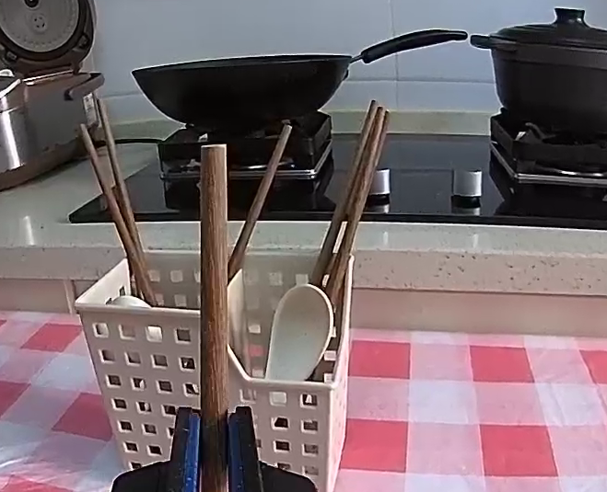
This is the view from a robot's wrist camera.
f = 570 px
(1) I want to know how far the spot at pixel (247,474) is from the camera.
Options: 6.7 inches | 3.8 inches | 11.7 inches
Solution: 3.8 inches
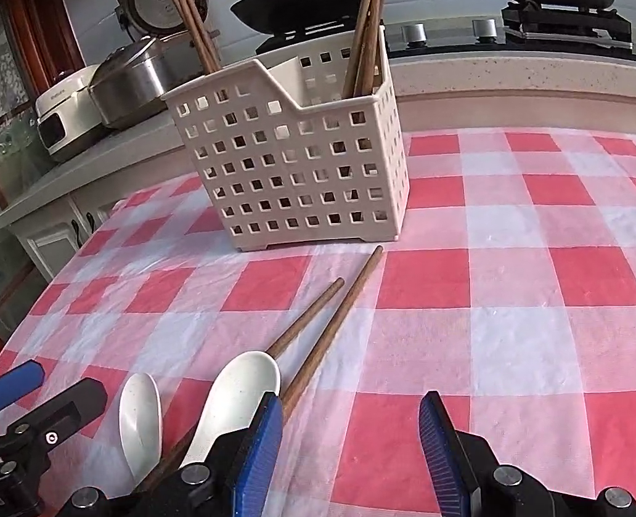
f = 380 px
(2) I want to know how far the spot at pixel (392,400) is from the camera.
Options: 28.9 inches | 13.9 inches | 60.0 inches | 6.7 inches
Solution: 6.7 inches
